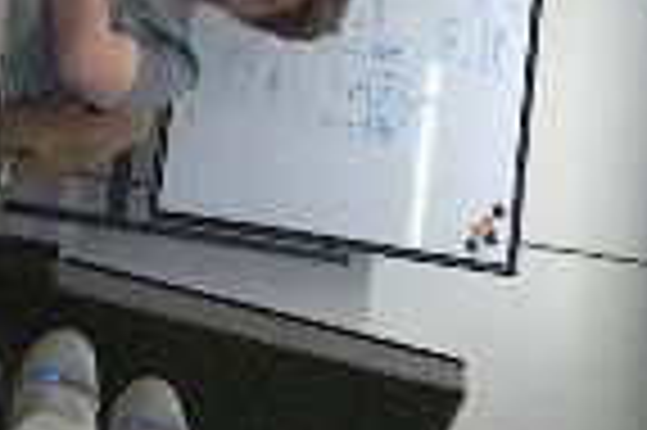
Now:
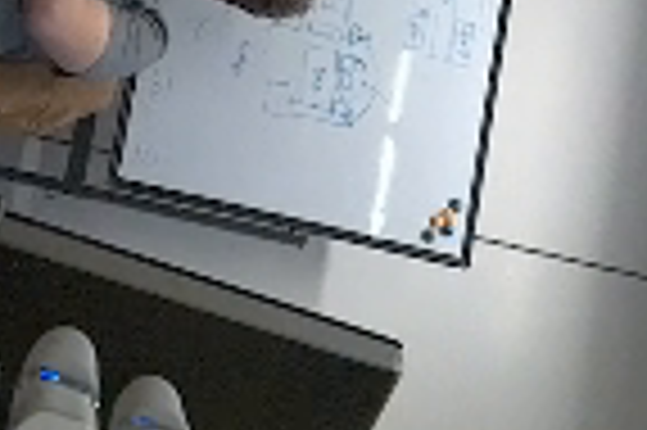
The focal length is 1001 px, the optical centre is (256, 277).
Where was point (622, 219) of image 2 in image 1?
out of view
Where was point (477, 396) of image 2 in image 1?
[535, 407]
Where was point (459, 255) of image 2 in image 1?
[505, 263]
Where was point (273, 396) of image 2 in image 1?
[334, 423]
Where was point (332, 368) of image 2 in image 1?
[393, 391]
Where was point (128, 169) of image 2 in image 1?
[168, 200]
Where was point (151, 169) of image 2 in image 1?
[190, 198]
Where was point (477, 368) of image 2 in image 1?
[533, 379]
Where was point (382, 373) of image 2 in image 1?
[444, 393]
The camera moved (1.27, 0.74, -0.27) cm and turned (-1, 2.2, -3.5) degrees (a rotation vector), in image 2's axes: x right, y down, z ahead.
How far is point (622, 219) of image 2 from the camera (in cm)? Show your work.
In image 1: out of view, so can't triangulate
Depth by eye ≈ 255.1 cm
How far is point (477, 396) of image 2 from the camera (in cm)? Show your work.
In image 1: (535, 407)
Lens distortion: small, but non-square pixels can throw off triangulation
Depth by eye ≈ 247.6 cm
